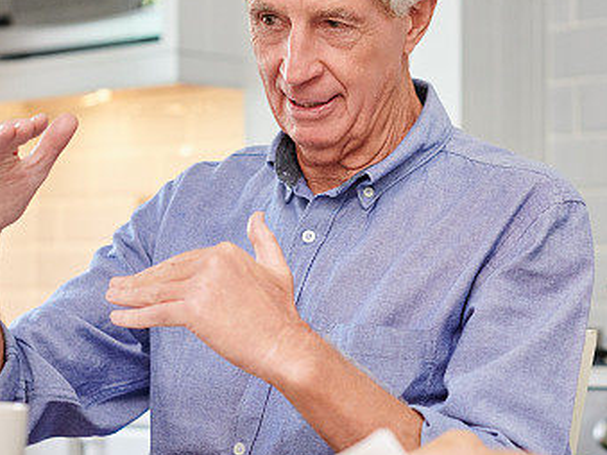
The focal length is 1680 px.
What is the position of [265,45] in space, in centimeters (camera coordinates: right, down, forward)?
(-4, -21, 191)

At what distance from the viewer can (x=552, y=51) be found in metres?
3.59

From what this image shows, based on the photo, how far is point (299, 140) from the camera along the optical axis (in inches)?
74.8

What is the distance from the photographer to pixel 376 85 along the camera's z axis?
6.21 feet

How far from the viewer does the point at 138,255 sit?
207 cm

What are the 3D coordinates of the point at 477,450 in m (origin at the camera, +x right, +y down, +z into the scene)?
(0.11, 0.14, 1.03)

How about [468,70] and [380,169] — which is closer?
[380,169]

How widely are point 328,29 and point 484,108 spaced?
158 centimetres

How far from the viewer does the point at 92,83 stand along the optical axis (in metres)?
3.78

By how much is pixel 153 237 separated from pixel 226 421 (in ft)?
1.01

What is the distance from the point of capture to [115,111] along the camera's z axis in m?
4.19

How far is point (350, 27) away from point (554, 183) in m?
0.29

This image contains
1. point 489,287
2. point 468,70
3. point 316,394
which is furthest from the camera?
point 468,70

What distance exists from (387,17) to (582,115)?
1.72 meters

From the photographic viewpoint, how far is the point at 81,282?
201cm

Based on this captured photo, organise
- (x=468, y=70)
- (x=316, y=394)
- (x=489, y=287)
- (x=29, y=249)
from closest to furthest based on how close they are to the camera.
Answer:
(x=316, y=394) → (x=489, y=287) → (x=468, y=70) → (x=29, y=249)

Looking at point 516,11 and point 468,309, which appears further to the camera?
point 516,11

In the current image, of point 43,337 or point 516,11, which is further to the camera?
point 516,11

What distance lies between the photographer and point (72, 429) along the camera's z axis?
198 centimetres

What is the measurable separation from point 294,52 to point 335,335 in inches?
12.6

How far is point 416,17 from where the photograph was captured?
1.96m

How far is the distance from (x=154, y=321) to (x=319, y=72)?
1.83 ft

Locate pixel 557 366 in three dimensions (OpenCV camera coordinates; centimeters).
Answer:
(25, 14, 166)
